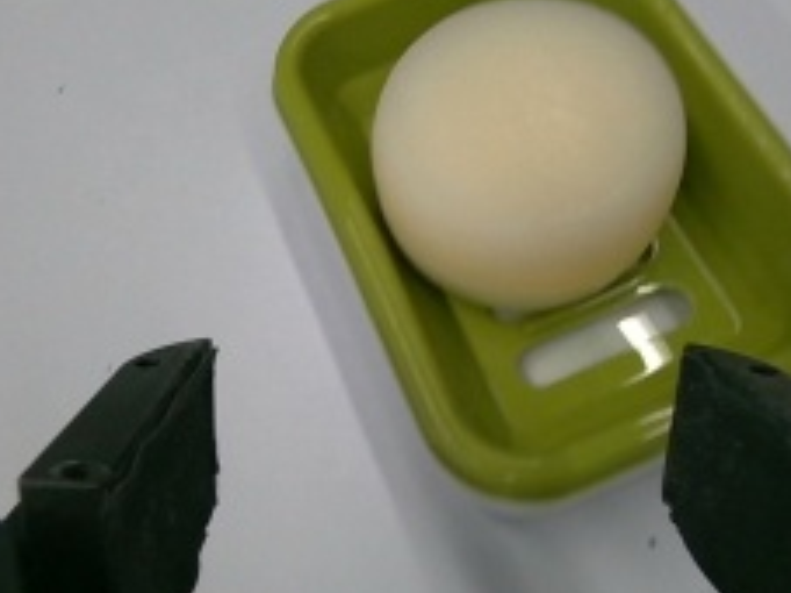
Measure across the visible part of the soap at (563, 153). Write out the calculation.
Physical span ≈ 6.5 cm
Edge pixels: (371, 153), (684, 153)
Span in pixels = 684 - 371 = 313 px
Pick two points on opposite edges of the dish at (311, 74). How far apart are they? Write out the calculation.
Physical span ≈ 9.2 cm
Edge pixels: (360, 288), (758, 109)
Span in pixels = sqrt((758 - 360)^2 + (288 - 109)^2) = 436 px
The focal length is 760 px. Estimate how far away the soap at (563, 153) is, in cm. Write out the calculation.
Depth = focal length * physical span / span in pixels = 760 * 6.5 / 313 = 15.8 cm
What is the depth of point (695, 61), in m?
0.166
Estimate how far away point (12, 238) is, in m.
0.219
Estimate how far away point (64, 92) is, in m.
0.236
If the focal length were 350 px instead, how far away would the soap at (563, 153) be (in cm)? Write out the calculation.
Depth = focal length * physical span / span in pixels = 350 * 6.5 / 313 = 7.3 cm
